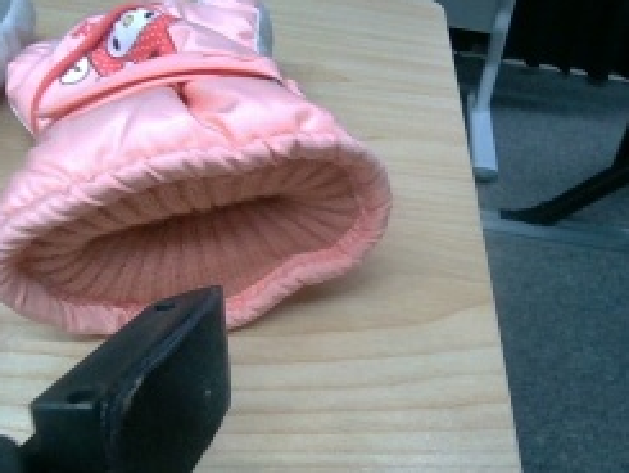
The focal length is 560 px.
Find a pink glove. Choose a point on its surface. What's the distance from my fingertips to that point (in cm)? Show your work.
Where the fingertips would meet: pixel (441, 325), depth ≈ 11.2 cm
Pink glove: pixel (196, 183), depth ≈ 12.7 cm
Forward = object depth − fingertip depth = 12.7 − 11.2 = 1.5 cm
Right of the fingertips ≈ -5.5 cm
Down from the fingertips ≈ -3.1 cm
Distance = √(forward² + right² + down²) = √(1.5² + (-5.5)² + (-3.1)²) = 6.5 cm
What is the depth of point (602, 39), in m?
2.014
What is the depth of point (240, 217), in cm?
14.9
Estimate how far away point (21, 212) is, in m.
0.119
